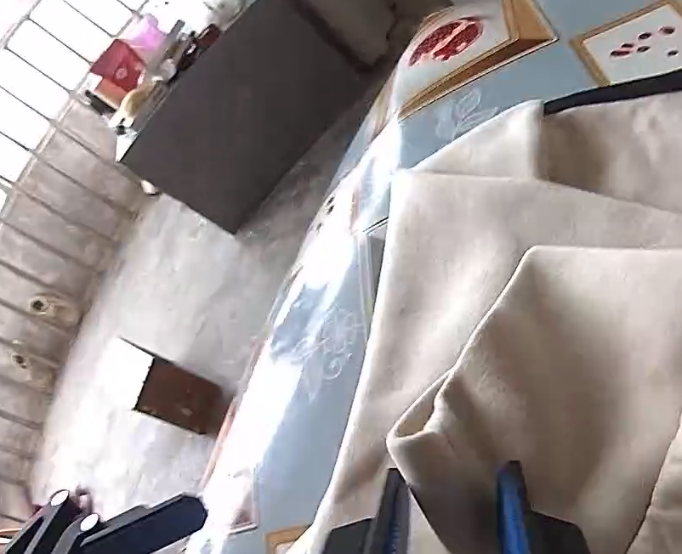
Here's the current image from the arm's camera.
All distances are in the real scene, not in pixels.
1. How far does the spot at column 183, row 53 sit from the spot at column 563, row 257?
1.27 meters
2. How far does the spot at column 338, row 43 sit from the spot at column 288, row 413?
1.28 meters
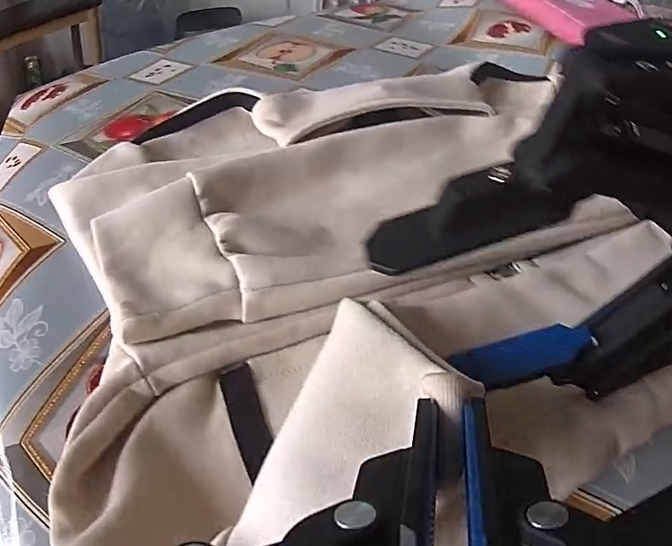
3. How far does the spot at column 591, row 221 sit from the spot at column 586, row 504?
0.18 meters
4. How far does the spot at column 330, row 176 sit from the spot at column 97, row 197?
0.16 meters
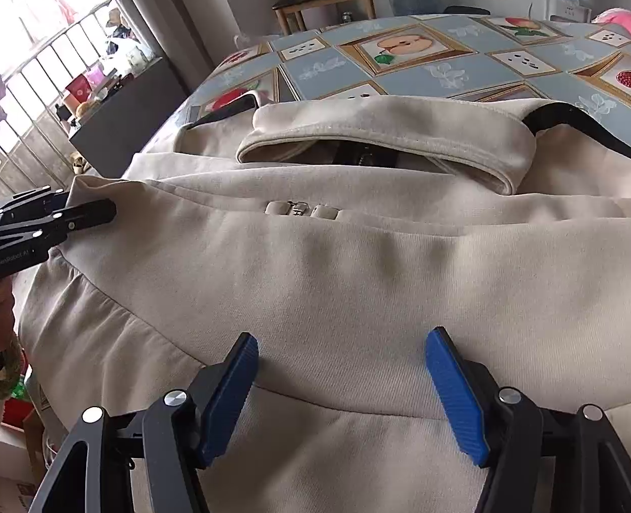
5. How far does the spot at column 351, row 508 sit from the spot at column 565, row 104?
0.25 meters
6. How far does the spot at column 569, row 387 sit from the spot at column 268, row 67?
0.44 meters
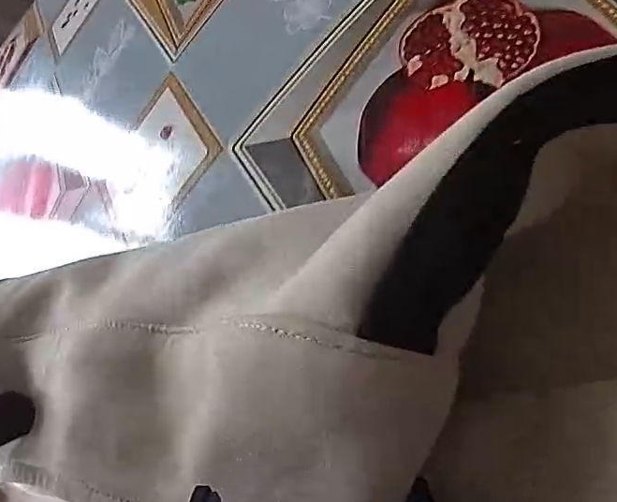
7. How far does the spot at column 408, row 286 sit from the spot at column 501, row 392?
0.04 meters
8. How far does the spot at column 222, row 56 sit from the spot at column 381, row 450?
0.20 meters
